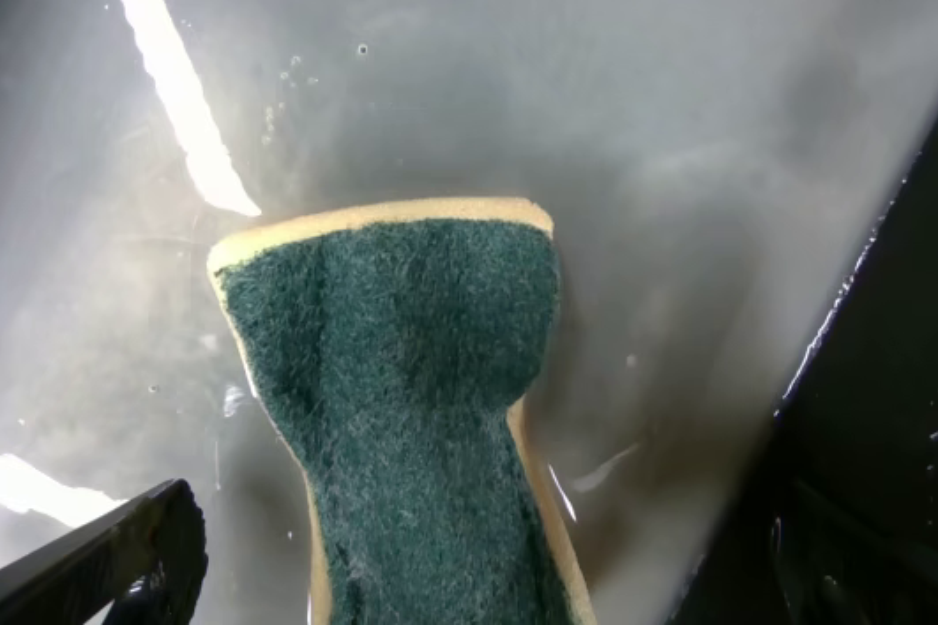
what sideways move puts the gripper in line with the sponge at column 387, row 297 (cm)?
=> left by 1.5 cm
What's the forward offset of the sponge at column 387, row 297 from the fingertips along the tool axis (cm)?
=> 1.2 cm
